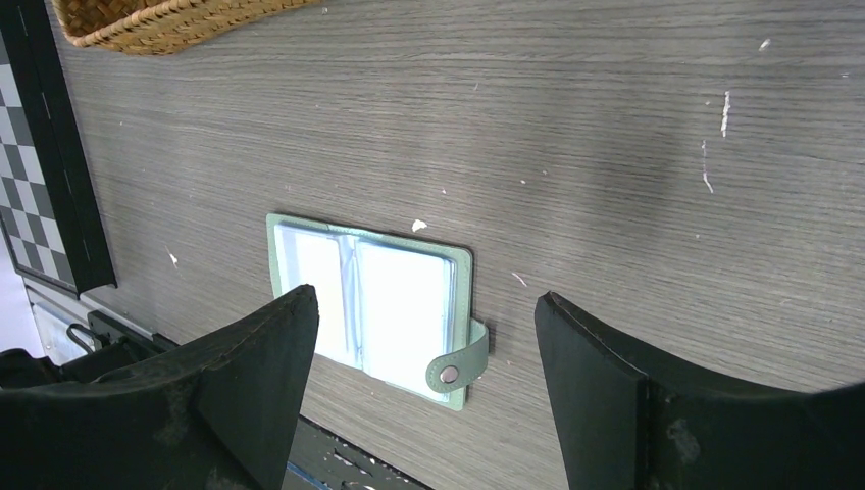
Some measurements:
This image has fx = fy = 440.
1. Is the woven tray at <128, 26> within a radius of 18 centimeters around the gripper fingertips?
No
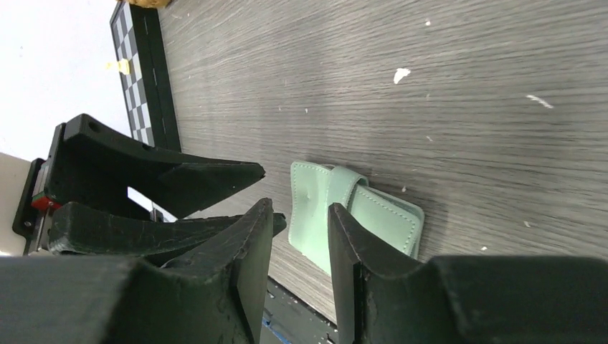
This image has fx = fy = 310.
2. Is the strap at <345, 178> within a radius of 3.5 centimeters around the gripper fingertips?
No
